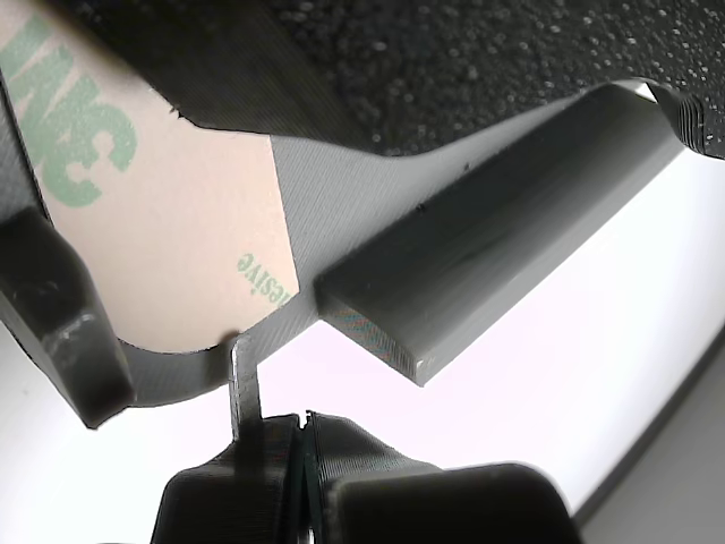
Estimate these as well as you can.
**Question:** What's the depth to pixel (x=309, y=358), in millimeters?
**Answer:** Approximately 208 millimeters

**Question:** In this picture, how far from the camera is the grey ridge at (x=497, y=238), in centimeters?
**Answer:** Approximately 12.5 centimeters

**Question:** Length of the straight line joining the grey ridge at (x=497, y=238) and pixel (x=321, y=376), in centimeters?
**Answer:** Approximately 10.2 centimeters

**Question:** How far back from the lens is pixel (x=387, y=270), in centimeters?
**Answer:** Approximately 12.0 centimeters

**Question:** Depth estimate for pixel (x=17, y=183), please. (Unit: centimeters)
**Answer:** Approximately 7.4 centimeters

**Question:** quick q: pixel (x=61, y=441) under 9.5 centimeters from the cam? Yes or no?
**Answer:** No

